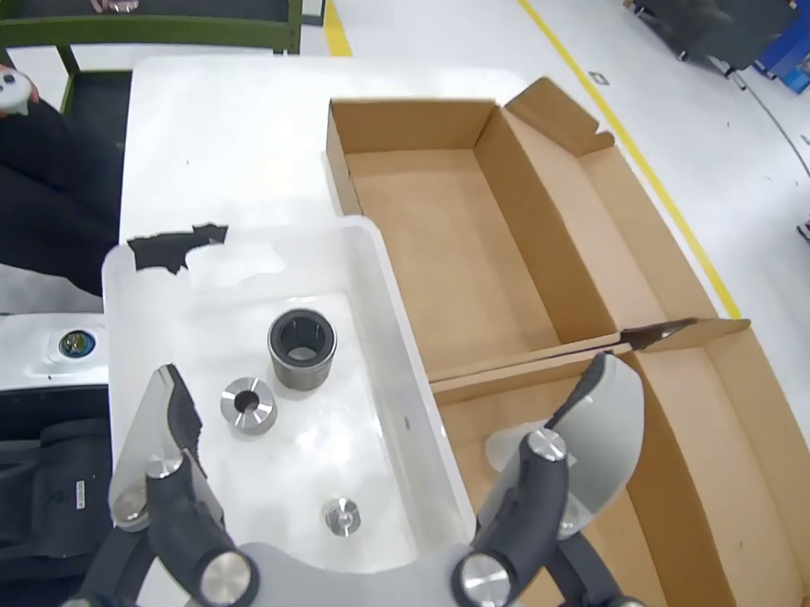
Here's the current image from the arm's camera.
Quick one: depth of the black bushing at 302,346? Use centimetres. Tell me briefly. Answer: From the viewpoint of this photo, the black bushing at 302,346 is 29.9 cm away.
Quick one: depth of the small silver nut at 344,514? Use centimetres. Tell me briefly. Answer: From the viewpoint of this photo, the small silver nut at 344,514 is 24.1 cm away.
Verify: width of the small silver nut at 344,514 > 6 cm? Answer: Nope
